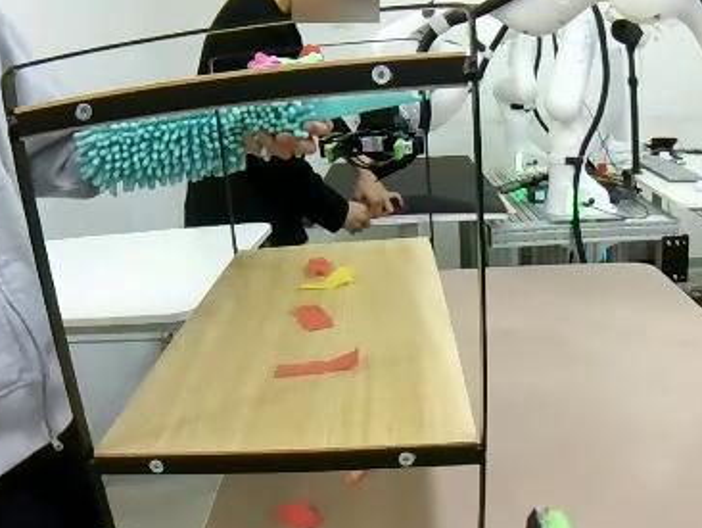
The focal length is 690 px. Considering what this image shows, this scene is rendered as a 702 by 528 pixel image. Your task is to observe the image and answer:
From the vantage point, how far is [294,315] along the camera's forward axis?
0.510 m

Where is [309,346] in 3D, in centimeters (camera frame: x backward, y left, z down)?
(-45.5, 2.7, 5.4)

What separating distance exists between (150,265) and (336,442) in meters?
1.073

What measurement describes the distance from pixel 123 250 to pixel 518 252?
1.179 metres

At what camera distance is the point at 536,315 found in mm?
893

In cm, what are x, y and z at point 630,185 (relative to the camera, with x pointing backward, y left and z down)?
(-225.1, -95.6, -28.7)

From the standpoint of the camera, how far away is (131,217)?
96.33 inches

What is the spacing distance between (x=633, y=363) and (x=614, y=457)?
202 millimetres

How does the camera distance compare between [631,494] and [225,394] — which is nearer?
[225,394]

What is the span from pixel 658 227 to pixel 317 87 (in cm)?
184.8

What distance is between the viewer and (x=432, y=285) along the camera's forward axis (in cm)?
55.0

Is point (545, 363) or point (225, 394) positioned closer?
point (225, 394)

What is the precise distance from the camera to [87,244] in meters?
1.593

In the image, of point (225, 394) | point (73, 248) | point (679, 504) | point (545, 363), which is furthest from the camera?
point (73, 248)

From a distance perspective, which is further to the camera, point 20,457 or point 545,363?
point 545,363

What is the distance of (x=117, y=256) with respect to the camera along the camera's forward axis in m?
1.424

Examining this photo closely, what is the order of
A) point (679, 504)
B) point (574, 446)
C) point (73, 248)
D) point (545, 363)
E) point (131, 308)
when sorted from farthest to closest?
point (73, 248) > point (131, 308) > point (545, 363) > point (574, 446) > point (679, 504)

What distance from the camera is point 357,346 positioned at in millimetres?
447

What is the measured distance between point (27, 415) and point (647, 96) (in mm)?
3420

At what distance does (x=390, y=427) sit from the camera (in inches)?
13.55

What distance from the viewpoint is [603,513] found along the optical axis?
19.37 inches

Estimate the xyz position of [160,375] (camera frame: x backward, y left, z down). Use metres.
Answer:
(-0.429, 0.122, 0.070)

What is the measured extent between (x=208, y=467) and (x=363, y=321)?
181 millimetres
